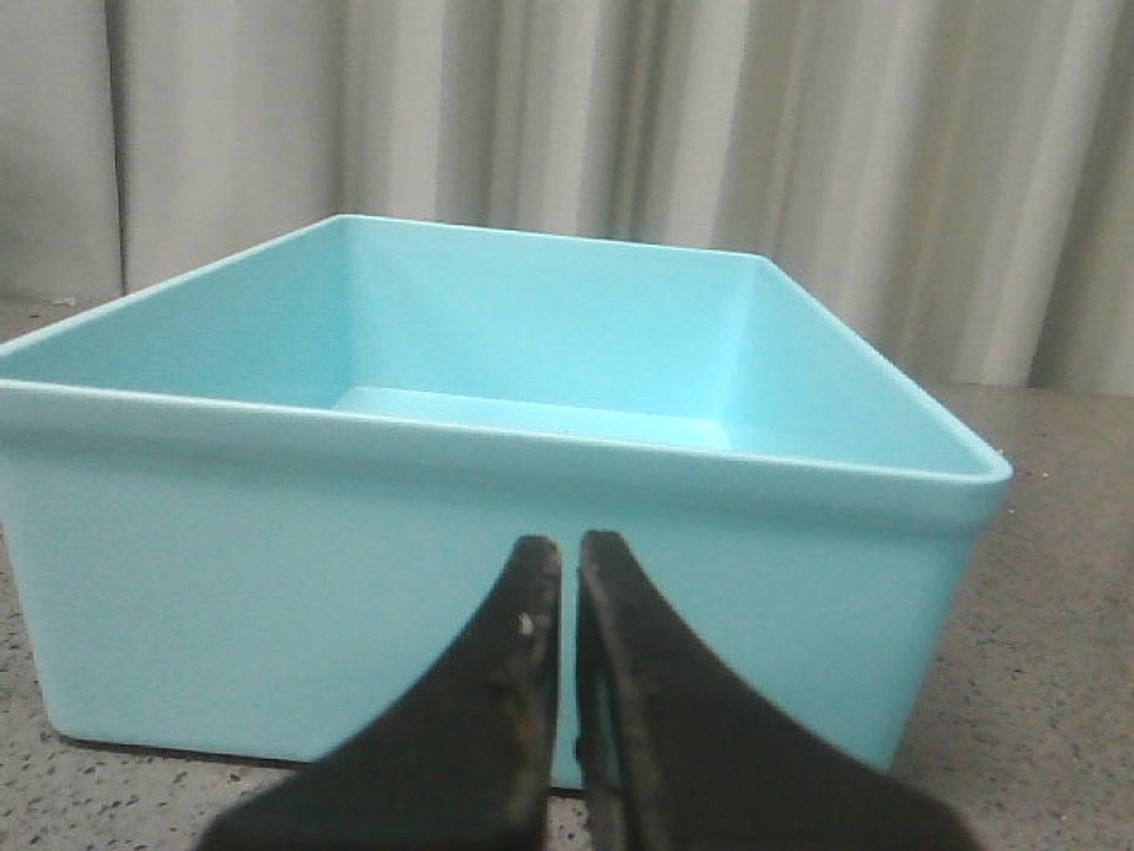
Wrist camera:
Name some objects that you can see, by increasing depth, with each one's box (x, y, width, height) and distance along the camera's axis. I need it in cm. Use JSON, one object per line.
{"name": "light blue plastic bin", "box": [0, 216, 1010, 569], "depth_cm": 20.3}
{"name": "grey curtain", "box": [0, 0, 1134, 394], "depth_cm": 65.7}

